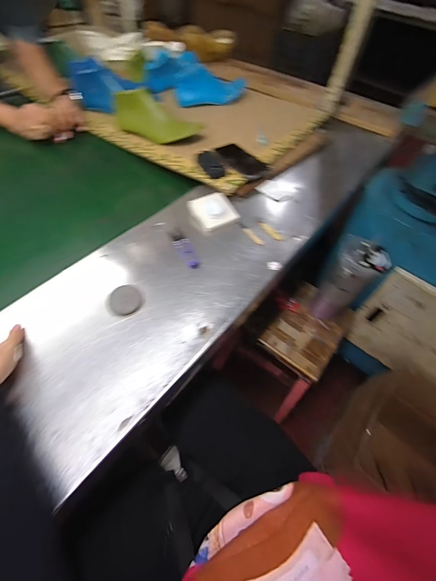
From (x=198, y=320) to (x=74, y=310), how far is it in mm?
215

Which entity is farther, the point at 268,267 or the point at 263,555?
the point at 268,267

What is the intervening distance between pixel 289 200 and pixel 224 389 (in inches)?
17.60

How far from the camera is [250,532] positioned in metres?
0.26

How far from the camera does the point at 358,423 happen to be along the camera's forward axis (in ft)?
2.52

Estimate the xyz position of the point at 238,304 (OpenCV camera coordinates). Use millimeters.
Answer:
(37, 24, 471)

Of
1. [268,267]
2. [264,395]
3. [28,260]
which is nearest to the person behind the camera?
[268,267]

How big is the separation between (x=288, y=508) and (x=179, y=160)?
28.43 inches

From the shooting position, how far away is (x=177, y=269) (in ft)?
1.66

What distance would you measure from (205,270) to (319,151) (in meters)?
0.58

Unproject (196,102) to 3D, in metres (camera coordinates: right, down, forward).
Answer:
(-0.071, -0.619, 0.880)

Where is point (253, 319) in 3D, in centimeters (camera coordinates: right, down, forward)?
(9.8, 8.2, 74.3)

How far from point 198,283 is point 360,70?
3.957 feet

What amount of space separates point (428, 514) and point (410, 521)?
17mm

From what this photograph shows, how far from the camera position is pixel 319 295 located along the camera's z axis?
0.70 metres

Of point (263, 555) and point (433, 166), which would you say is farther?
point (433, 166)

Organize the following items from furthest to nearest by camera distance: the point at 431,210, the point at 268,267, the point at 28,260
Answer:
the point at 431,210 → the point at 28,260 → the point at 268,267

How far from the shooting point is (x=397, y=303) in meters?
0.76

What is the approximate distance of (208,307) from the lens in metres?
0.46

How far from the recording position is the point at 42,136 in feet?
2.39

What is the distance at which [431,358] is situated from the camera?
785 mm

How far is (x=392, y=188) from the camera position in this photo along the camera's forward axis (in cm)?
67.9

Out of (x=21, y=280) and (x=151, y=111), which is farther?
(x=151, y=111)
